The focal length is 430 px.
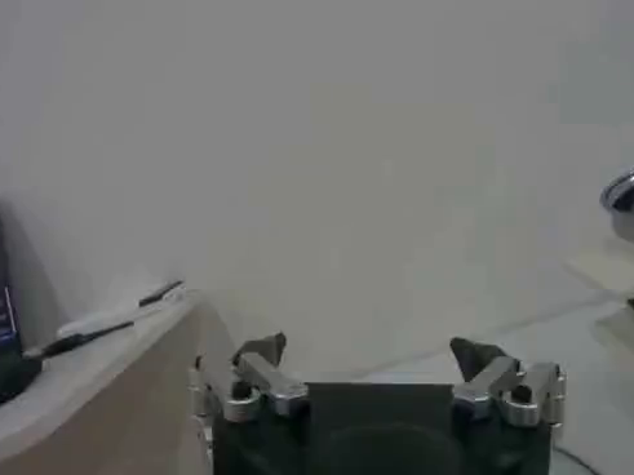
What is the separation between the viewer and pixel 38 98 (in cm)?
62.8

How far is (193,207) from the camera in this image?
2.061ft

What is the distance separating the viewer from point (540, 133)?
0.556 m

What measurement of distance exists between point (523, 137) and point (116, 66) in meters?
0.567

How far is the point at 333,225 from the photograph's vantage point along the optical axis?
0.611m

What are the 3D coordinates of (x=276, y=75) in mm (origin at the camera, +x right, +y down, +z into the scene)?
(-53, -219, 581)

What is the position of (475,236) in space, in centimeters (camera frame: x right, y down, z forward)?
(22.7, -0.1, 59.2)

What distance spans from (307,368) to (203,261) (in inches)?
8.95

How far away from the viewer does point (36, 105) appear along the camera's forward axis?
2.067 ft

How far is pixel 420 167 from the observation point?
582 mm

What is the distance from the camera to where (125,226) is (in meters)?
0.645

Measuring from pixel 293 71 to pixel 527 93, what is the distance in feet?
1.034

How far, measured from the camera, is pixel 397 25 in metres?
0.551

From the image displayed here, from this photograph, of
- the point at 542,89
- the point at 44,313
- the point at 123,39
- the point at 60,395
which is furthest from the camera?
the point at 44,313

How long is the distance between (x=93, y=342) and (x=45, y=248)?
0.658ft

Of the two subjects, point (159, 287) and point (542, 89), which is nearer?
point (542, 89)

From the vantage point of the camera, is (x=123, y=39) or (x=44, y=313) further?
(x=44, y=313)

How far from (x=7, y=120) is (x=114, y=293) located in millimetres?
287

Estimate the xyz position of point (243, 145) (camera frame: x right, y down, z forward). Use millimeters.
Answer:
(-101, -129, 603)

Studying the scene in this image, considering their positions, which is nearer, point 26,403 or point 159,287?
point 26,403

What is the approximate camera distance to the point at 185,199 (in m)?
0.627

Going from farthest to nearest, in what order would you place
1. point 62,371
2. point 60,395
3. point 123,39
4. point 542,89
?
point 123,39 → point 542,89 → point 62,371 → point 60,395

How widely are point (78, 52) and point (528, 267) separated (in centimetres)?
70.2
